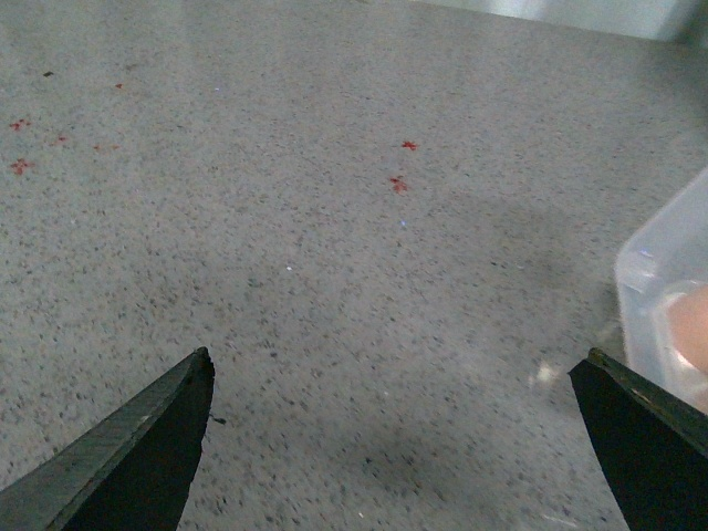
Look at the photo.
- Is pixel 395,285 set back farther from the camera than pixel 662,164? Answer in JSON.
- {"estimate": false}
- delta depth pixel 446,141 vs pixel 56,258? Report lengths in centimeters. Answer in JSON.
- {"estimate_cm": 9.9}
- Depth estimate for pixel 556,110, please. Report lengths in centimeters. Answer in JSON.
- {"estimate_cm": 38.7}
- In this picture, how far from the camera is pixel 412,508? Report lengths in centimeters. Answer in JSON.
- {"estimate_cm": 17.5}
